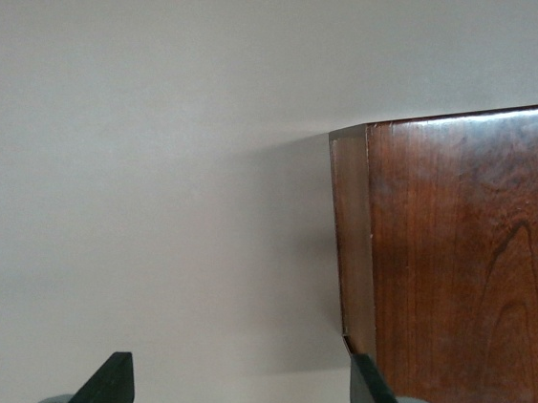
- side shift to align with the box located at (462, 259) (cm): right 21.8
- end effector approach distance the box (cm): 22.5
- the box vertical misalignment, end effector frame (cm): up 1.5
